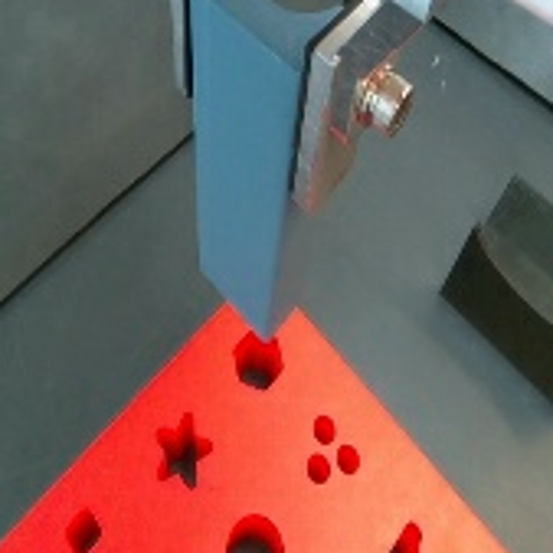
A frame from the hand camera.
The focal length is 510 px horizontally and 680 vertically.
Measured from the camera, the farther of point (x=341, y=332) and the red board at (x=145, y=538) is point (x=341, y=332).
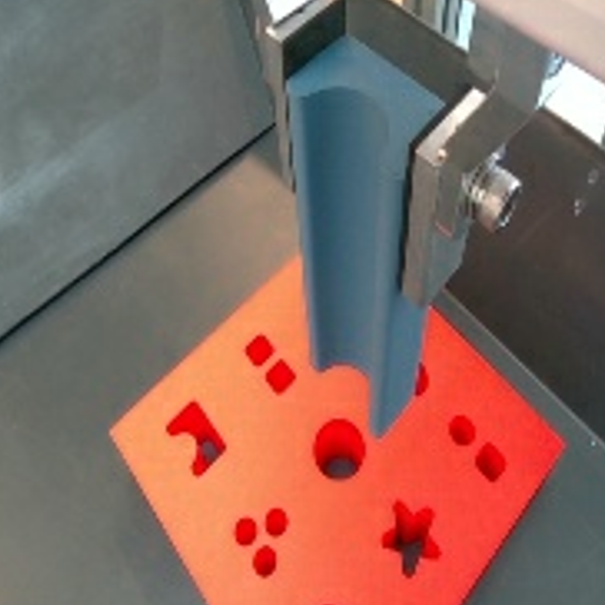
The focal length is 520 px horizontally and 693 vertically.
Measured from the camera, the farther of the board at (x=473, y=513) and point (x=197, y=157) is point (x=197, y=157).
